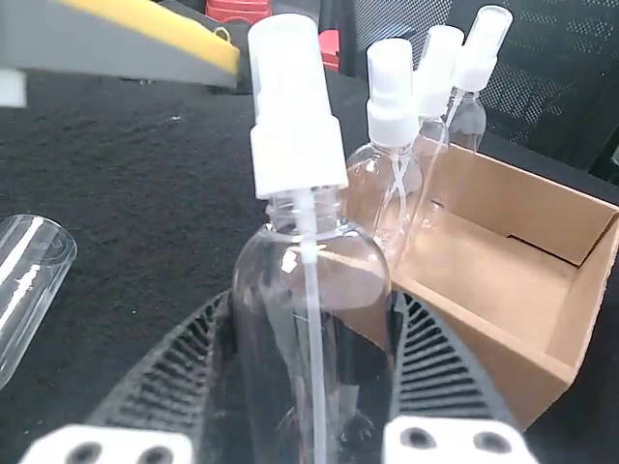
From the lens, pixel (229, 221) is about 301 mm away.
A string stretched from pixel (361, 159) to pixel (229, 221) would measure 122 mm.
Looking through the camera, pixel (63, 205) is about 301 mm away.
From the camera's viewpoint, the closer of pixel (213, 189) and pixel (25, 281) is pixel (25, 281).
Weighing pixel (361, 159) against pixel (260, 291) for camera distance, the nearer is pixel (260, 291).
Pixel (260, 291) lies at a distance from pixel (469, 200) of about 238 mm.
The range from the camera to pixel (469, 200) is 308 mm.
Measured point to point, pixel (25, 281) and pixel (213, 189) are 140 mm apart.
